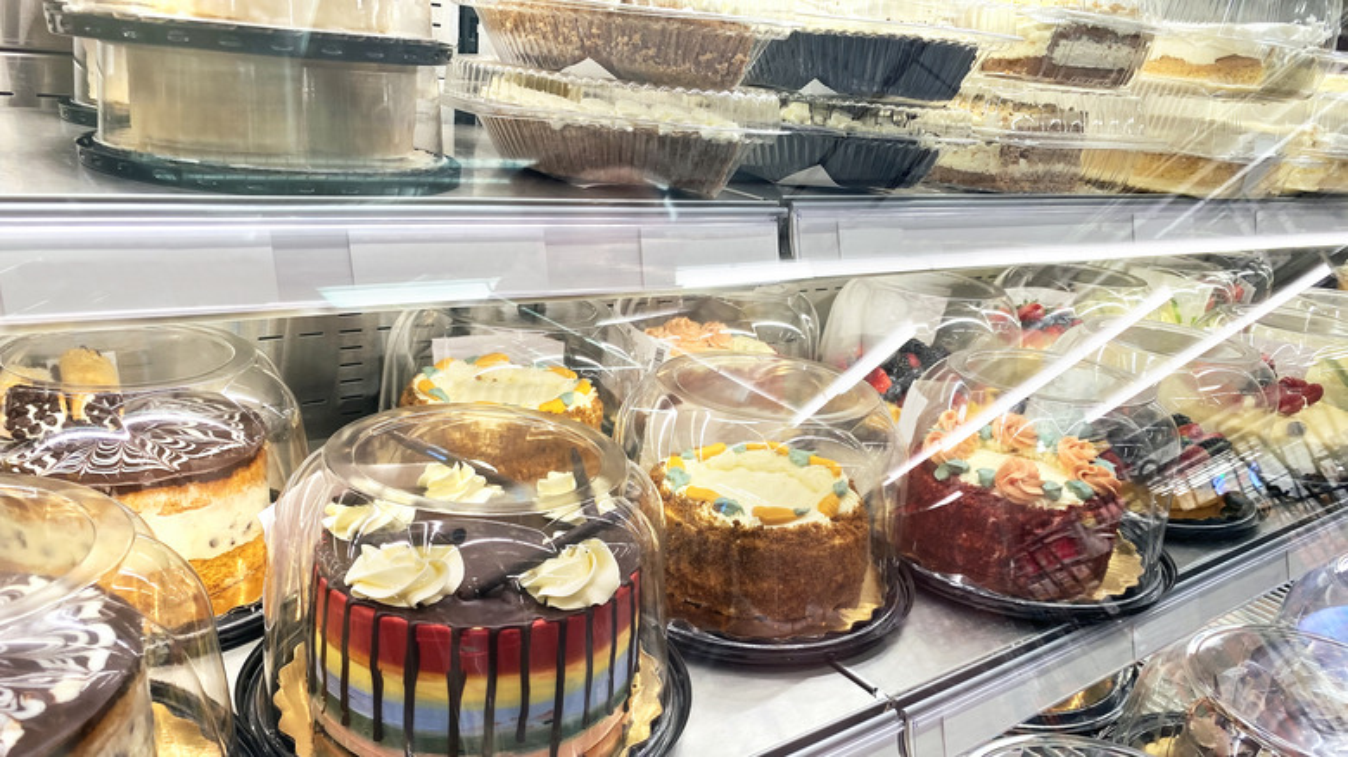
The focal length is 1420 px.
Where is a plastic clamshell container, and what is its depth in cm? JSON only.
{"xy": [260, 108], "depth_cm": 89.7}
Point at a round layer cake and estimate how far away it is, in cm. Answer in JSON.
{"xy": [1013, 510], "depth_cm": 131.2}
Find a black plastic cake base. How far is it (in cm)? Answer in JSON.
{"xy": [268, 178], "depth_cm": 88.9}
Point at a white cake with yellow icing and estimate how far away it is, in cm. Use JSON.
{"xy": [761, 540], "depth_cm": 121.1}
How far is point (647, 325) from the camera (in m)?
1.619
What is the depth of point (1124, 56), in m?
1.419
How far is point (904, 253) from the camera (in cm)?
116.2
